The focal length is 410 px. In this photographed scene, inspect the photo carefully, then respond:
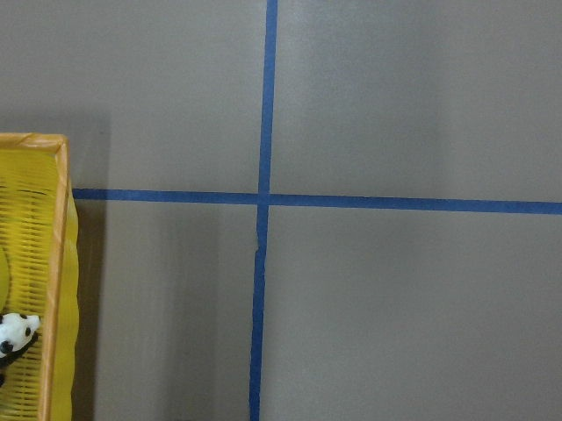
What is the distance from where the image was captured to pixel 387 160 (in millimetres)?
356

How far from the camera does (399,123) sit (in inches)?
14.07

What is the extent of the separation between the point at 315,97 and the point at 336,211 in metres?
0.104

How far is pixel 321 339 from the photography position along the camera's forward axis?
13.84 inches

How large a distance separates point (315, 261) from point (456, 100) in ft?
0.614

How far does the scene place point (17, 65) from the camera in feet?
1.284

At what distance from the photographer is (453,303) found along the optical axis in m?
0.344

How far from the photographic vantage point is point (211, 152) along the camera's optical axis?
0.370 m

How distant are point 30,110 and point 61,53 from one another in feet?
0.201

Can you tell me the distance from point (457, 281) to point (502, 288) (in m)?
0.038

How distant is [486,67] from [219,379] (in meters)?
0.359

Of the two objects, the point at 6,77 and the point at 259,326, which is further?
the point at 6,77

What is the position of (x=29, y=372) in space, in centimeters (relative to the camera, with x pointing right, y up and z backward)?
(-22.6, -14.6, -36.2)

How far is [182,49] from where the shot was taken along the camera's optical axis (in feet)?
1.241

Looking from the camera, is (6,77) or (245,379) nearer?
(245,379)

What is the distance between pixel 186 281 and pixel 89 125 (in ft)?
0.566

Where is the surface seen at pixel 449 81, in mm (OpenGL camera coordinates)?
(146, 113, -356)

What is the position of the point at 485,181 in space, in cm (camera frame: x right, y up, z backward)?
(17.4, 2.4, -34.8)

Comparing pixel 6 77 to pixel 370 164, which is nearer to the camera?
pixel 370 164

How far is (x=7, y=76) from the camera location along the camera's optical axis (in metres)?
0.392

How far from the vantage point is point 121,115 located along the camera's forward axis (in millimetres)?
379
